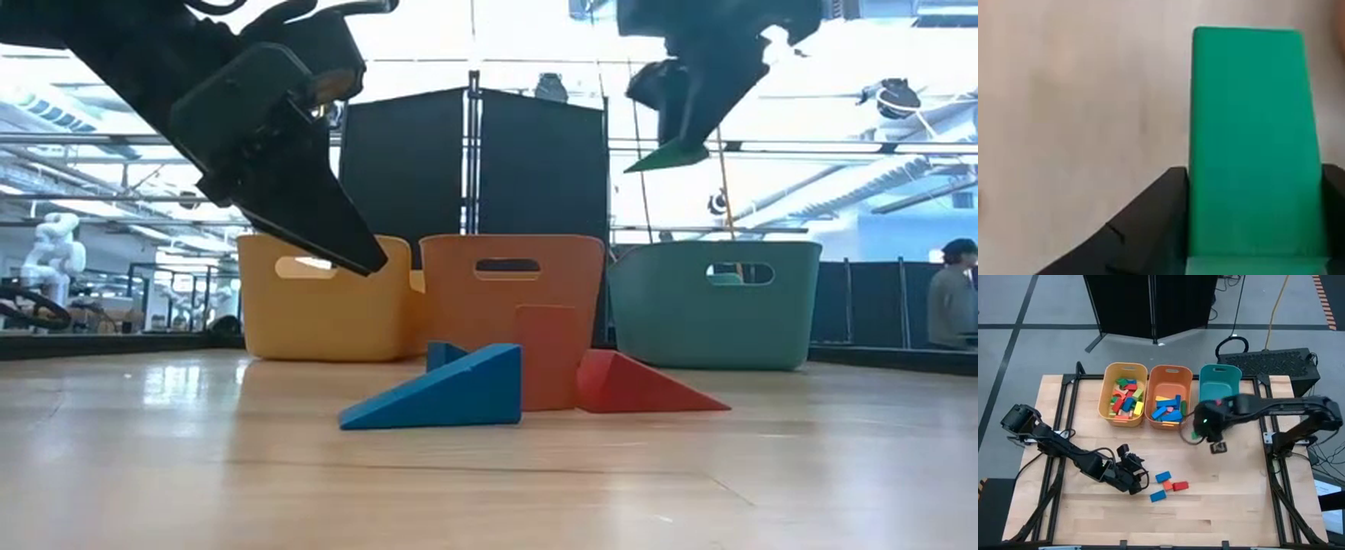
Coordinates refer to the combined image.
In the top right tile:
Input: Work out which of the spot at (1140,180) and the green block located at (1249,146) is closer to the camera.
Output: The green block located at (1249,146).
Input: Say which is more distant from the camera: the spot at (1035,267) or the spot at (1291,157).
Output: The spot at (1035,267).
Input: Find the depth of the spot at (1160,42).
Output: 0.271 meters.
Input: Which is further into the scene, the spot at (1146,39) or the spot at (1138,246)?
Output: The spot at (1146,39).
Input: How far does the spot at (1132,242) lie from the point of view of this shot?
Output: 0.071 meters.
Input: Tell me the distance between the spot at (1035,267) and the spot at (1140,180).
Output: 0.081 meters.
